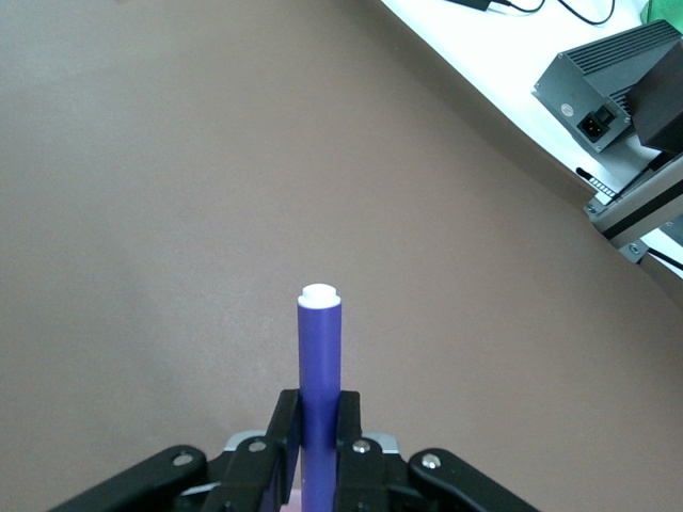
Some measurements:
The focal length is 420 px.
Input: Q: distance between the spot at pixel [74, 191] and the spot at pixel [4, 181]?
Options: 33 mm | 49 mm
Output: 49 mm
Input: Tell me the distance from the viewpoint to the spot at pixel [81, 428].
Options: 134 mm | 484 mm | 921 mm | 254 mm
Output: 254 mm
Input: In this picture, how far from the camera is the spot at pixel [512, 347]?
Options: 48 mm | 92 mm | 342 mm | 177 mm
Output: 342 mm
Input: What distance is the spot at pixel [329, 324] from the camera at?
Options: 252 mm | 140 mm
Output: 140 mm
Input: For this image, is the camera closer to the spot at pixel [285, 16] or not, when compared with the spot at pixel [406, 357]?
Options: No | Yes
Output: No
